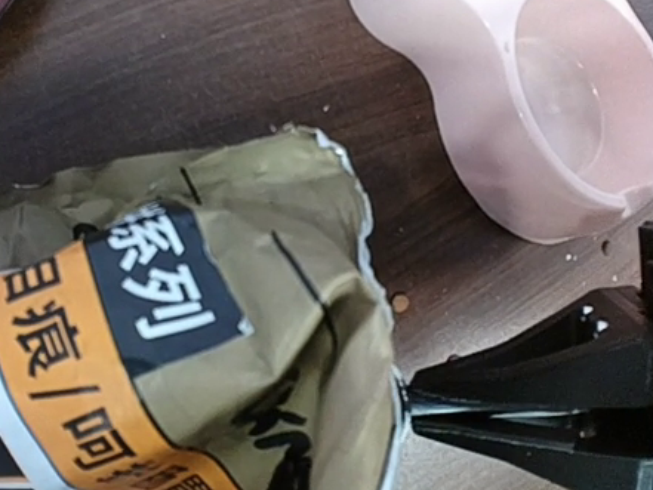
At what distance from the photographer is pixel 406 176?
0.822ft

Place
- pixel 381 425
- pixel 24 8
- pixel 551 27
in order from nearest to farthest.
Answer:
pixel 381 425
pixel 24 8
pixel 551 27

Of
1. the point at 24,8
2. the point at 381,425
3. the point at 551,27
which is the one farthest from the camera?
the point at 551,27

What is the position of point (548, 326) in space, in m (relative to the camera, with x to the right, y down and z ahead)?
(0.077, 0.028, 0.160)

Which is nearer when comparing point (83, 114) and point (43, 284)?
point (43, 284)

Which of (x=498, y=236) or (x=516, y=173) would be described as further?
(x=498, y=236)

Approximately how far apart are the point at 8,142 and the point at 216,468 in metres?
0.197

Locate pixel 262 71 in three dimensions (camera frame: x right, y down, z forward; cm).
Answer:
(-3.1, -8.6, 23.5)

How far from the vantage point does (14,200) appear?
0.194 metres

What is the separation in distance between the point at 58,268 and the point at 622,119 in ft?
1.033

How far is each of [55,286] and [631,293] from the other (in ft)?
0.546

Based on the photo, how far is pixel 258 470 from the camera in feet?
0.272

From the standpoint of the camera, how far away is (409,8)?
0.224 m

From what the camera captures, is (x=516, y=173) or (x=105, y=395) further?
(x=516, y=173)

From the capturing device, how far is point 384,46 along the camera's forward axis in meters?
0.253

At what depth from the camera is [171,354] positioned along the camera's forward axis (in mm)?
70

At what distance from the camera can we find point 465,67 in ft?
0.750

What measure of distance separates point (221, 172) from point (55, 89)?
5.90 inches

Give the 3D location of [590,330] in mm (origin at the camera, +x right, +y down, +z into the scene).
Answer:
(85, 28, 145)

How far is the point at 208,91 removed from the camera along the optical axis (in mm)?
227

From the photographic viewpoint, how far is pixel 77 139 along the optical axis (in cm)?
21.0

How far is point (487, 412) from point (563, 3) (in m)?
0.233

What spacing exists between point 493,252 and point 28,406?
9.45 inches
